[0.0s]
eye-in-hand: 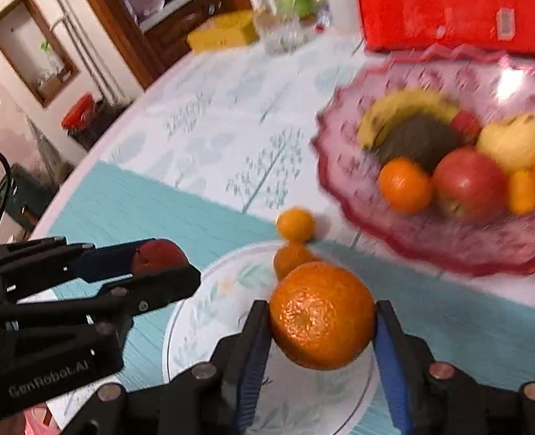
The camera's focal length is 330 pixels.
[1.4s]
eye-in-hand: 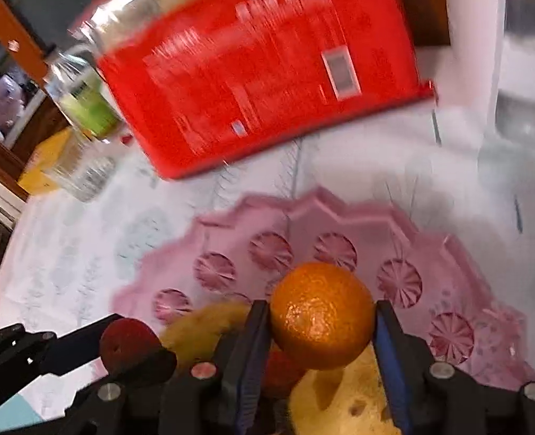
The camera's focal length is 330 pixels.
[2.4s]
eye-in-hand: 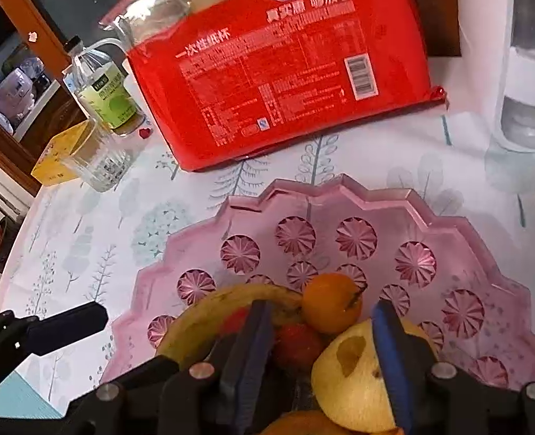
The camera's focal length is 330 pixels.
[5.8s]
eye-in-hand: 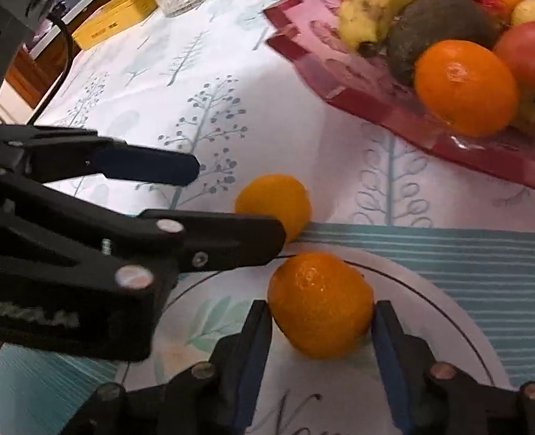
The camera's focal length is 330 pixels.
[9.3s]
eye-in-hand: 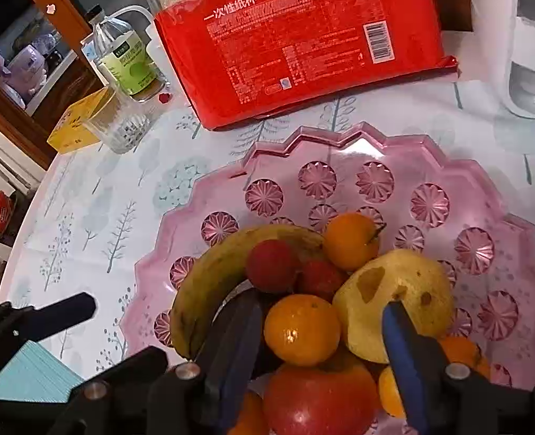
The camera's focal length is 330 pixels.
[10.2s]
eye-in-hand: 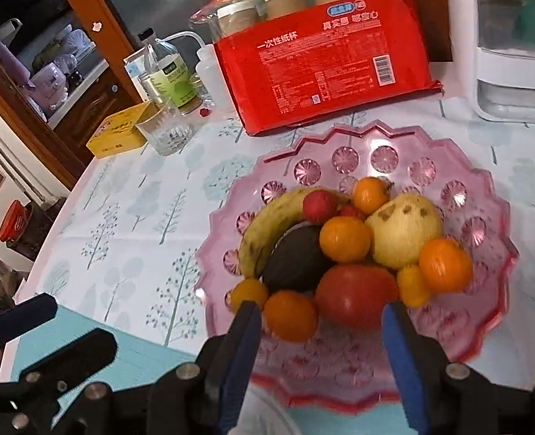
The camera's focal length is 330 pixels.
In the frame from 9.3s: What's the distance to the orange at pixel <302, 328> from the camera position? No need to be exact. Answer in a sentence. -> Along the camera's viewing axis, the orange at pixel <302, 328> is 16 cm out.
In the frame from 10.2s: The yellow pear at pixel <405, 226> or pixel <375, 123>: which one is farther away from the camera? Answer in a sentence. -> Looking at the yellow pear at pixel <405, 226> and pixel <375, 123>, the one further back is pixel <375, 123>.
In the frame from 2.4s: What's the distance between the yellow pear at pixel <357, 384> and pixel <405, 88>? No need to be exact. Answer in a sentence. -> The distance from the yellow pear at pixel <357, 384> to pixel <405, 88> is 26 cm.
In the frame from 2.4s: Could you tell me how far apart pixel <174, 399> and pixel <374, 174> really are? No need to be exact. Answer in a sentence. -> A straight line from pixel <174, 399> to pixel <374, 174> would be 26 cm long.
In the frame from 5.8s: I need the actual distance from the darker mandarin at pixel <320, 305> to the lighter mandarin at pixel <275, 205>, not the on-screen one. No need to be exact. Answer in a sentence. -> The distance of the darker mandarin at pixel <320, 305> from the lighter mandarin at pixel <275, 205> is about 5 cm.
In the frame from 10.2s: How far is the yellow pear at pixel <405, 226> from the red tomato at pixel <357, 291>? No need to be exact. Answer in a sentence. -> A straight line from the yellow pear at pixel <405, 226> to the red tomato at pixel <357, 291> would be 7 cm long.
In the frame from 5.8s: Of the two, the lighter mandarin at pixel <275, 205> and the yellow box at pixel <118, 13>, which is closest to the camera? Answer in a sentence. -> Of the lighter mandarin at pixel <275, 205> and the yellow box at pixel <118, 13>, the one in front from the camera's view is the lighter mandarin.
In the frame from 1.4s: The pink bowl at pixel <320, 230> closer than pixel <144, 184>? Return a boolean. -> True
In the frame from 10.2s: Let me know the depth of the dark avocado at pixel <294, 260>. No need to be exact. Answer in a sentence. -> The z-distance from the camera to the dark avocado at pixel <294, 260> is 28 cm.
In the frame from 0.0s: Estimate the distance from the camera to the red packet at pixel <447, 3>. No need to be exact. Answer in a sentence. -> The red packet at pixel <447, 3> appears at a camera distance of 32 cm.
